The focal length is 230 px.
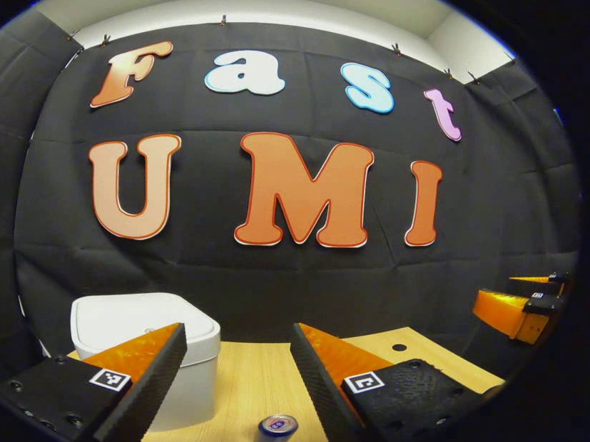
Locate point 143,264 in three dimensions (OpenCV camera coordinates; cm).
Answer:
(-43.4, 14.9, 54.2)

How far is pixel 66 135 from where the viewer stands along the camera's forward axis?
41.8cm

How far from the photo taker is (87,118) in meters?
0.443

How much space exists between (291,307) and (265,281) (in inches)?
5.13

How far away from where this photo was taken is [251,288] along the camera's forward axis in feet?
1.955

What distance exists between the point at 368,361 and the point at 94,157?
80.7 cm

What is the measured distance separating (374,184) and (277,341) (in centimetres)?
62.4

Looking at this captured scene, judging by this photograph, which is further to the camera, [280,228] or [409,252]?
[409,252]

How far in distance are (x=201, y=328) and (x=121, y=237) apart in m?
0.456

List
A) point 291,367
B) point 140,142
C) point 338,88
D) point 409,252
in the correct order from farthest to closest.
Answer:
point 409,252, point 338,88, point 291,367, point 140,142

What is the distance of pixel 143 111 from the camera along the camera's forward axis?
0.490 meters

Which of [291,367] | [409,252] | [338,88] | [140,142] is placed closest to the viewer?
[140,142]

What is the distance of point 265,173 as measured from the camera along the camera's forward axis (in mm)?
543

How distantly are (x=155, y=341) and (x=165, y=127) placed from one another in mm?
622

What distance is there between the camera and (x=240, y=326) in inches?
24.43

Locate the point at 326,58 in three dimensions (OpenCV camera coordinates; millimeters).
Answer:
(153, -617, 581)

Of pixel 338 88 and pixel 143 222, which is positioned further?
pixel 338 88

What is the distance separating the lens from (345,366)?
0.287ft

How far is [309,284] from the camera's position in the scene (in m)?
0.624

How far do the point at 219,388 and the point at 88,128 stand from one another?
3.232ft

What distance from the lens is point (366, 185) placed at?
598 millimetres

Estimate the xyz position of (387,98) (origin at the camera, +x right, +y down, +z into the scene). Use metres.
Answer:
(0.339, -0.447, 0.608)

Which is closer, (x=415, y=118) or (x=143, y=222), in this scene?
(x=143, y=222)
